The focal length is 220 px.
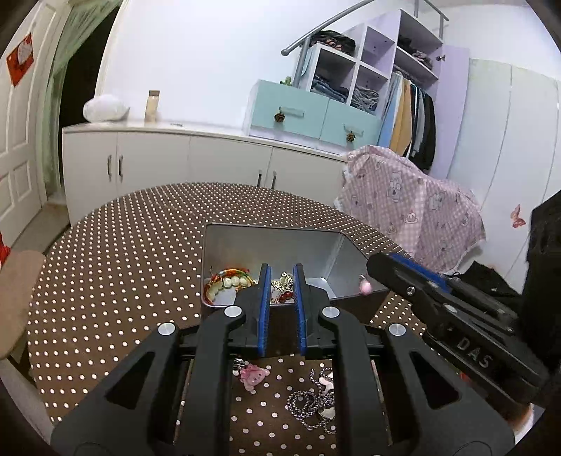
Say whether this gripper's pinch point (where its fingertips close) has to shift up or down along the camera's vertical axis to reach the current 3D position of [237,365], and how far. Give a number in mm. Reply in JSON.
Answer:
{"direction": "down", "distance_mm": 70}

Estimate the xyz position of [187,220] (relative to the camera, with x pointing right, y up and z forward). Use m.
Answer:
(-0.138, -0.005, 0.296)

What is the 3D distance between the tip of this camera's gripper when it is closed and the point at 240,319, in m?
0.06

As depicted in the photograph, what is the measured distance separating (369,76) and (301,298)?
143.8cm

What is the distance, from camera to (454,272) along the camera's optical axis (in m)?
0.87

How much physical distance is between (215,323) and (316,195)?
1.06 metres

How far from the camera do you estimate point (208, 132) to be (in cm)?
84.1

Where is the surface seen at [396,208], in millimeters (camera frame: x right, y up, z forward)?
(475, 36, 815)

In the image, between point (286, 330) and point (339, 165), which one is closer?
point (286, 330)

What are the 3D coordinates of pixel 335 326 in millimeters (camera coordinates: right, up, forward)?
(19, -39, 69)

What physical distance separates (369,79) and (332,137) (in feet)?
1.76

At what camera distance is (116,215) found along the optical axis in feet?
0.84

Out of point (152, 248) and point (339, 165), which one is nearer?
point (152, 248)

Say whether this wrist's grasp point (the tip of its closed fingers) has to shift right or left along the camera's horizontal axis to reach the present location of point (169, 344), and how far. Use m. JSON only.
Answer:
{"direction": "left", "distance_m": 0.037}

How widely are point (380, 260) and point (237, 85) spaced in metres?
1.36

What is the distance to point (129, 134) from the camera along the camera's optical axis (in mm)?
734

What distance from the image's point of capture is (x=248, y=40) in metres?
1.01

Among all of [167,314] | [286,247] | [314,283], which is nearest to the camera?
[167,314]

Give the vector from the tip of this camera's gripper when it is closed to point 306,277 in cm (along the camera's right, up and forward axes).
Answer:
(2.8, -3.3, 10.7)

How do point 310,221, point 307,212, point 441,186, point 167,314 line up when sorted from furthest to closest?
point 441,186, point 307,212, point 310,221, point 167,314

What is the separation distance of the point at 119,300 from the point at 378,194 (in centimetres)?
100.0

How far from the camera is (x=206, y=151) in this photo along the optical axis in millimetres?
872

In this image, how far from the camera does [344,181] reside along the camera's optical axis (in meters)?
1.10

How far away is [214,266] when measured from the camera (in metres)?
0.20

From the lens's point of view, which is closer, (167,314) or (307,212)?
(167,314)

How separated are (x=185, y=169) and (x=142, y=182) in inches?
8.95

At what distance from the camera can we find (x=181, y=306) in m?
0.17
